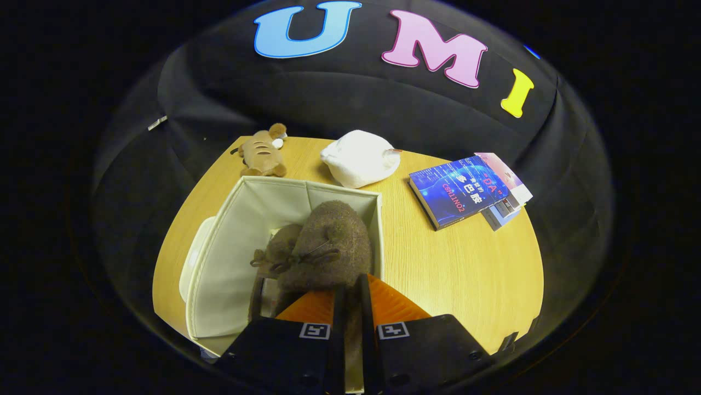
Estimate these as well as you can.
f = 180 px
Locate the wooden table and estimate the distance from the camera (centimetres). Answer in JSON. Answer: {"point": [454, 263], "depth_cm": 33.4}
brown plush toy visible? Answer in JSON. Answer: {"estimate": true}
